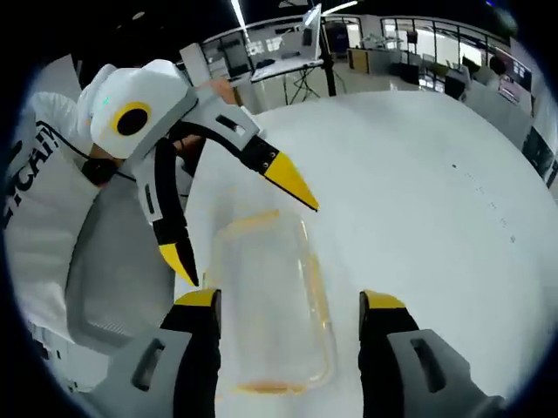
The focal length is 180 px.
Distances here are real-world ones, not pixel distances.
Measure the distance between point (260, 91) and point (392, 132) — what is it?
2.165 metres

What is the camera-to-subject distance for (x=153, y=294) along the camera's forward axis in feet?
0.752

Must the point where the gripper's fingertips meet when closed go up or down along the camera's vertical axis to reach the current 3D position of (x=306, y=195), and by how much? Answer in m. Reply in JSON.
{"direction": "up", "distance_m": 0.067}

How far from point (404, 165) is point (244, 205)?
0.312m

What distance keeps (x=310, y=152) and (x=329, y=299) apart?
0.289 m

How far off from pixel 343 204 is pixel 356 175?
0.070 m

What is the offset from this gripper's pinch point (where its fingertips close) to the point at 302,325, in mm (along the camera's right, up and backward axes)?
(7, -75, -56)

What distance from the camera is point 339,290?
0.655ft

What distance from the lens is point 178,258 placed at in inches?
5.13

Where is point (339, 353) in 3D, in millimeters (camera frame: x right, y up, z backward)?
(59, -155, -153)

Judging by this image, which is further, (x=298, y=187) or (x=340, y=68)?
(x=340, y=68)

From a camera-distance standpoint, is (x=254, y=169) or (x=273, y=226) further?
(x=273, y=226)

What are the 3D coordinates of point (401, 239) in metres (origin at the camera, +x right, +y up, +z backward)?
(0.157, -0.038, -0.216)

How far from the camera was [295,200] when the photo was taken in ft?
0.987

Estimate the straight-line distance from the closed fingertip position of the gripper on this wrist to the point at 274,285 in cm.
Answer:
10.5

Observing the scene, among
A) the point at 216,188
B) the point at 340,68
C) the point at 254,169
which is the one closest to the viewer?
the point at 254,169

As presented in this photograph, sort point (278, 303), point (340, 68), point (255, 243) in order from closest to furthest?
point (278, 303)
point (255, 243)
point (340, 68)

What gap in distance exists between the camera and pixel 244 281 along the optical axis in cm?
23.4

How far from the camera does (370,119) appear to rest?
0.424 meters

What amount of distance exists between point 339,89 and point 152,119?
3.464m

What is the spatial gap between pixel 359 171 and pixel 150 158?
0.311m

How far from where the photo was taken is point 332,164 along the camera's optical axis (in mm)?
337

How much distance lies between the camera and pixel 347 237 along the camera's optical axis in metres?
0.240

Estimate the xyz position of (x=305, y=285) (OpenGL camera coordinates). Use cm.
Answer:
(2.4, -9.0, -21.4)

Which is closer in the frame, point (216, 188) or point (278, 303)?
point (278, 303)

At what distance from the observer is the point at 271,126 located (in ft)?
1.641

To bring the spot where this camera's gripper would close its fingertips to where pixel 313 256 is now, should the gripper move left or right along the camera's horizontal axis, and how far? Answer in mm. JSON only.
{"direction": "right", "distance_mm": 24}
